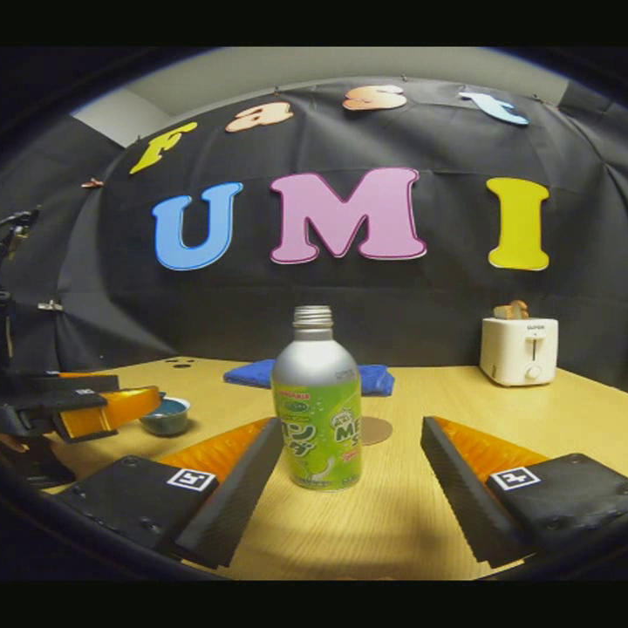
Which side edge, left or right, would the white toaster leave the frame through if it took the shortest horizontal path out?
Right.

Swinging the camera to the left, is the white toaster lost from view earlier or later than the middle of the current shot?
Earlier.

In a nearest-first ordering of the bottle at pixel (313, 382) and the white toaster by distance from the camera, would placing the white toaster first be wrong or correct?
Wrong.

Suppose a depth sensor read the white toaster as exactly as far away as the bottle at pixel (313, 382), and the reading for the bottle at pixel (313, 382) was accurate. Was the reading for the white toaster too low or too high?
Too low.

